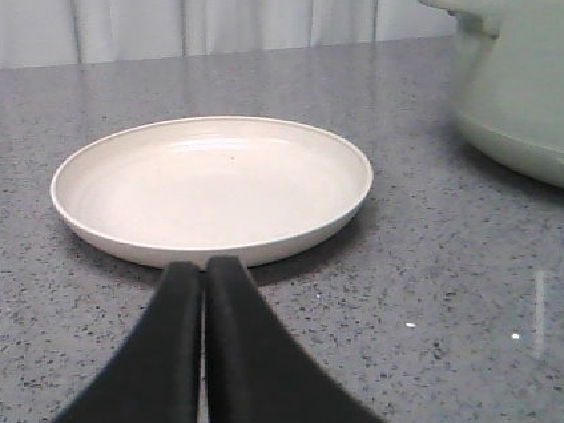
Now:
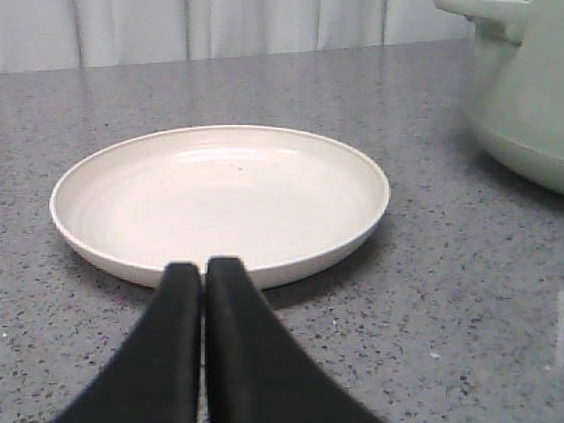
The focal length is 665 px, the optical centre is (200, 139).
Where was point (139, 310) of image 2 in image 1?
[135, 287]
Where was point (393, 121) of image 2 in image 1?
[381, 113]
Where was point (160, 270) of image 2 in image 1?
[154, 248]
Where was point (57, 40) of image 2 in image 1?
[56, 37]
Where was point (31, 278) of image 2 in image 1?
[32, 258]
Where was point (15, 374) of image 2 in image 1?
[18, 343]
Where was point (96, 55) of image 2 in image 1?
[94, 51]
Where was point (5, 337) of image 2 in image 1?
[9, 311]
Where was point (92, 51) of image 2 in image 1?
[90, 47]
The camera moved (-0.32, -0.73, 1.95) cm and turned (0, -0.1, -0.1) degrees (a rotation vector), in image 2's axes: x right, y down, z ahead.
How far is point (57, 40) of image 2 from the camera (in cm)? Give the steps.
Same point in image 1: (56, 37)
Lens distortion: small
Corrected for the turn = (56, 37) rotated by (0, 0.1, 0.1) degrees = (57, 37)
Parallax in y = 37 - 40 = -3 px, too small to triangulate
Depth by eye ≈ 78.4 cm
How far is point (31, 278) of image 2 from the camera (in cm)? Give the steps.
Same point in image 1: (32, 258)
Lens distortion: small
Corrected for the turn = (32, 258) rotated by (0, 0.1, 0.1) degrees = (33, 258)
Parallax in y = 258 - 278 = -20 px
Pixels from centre = 258 - 139 = 119 px
Depth = (focal length · move down - pixels from centre · move ahead) / parallax = (665 · (-0.73) - 119 · 1.95) / (-20) = (-485.45 - 232.05) / (-20) = -717.5 / (-20) = 35.9 cm
